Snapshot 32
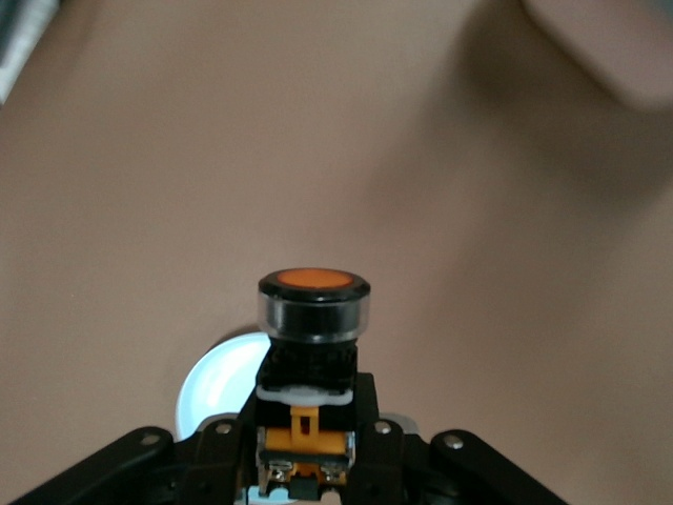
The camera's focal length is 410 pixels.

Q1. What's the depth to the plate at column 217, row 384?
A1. 41.5 cm

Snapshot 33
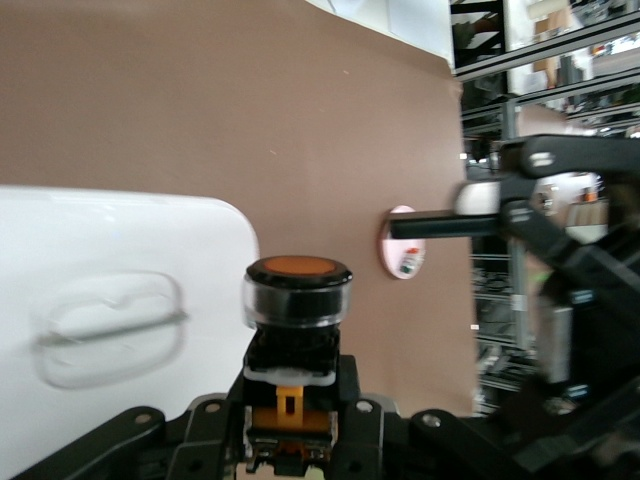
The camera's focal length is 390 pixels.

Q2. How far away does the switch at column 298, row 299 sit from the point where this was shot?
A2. 11.1 cm

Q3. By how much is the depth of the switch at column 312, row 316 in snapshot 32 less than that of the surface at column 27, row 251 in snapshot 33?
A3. 18.1 cm

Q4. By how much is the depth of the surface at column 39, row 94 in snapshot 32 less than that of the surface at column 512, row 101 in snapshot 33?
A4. 137.1 cm

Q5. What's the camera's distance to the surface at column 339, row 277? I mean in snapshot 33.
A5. 12.0 cm

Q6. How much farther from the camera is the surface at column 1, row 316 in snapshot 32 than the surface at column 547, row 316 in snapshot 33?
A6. 23.8 cm

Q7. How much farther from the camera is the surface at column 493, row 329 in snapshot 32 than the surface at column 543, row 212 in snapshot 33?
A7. 24.0 cm

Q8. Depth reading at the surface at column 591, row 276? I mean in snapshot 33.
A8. 16.7 cm

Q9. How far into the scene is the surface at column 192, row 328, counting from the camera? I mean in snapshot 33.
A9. 39.4 cm

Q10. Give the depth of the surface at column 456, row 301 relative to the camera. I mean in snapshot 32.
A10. 41.1 cm

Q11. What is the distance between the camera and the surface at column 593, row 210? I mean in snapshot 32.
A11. 39.8 cm

